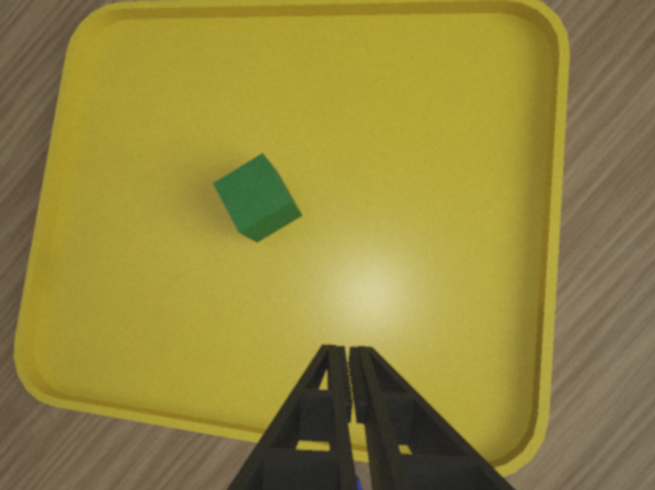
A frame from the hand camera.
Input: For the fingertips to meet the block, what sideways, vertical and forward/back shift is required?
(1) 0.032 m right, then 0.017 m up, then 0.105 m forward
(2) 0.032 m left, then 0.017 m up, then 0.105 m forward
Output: (2)
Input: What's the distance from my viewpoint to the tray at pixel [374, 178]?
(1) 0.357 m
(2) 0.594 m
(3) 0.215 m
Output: (3)
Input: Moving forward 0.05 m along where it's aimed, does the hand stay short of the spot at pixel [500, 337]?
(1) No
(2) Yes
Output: (2)
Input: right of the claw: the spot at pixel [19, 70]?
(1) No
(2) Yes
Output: (1)
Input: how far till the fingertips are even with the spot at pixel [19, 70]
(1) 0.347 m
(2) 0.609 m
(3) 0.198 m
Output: (3)
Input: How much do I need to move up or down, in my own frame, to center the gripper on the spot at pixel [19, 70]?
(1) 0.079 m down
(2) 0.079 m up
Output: (2)
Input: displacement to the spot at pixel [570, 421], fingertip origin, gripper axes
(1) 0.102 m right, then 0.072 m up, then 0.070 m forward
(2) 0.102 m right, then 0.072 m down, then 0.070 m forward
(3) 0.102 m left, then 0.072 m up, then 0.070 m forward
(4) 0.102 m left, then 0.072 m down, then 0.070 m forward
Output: (2)
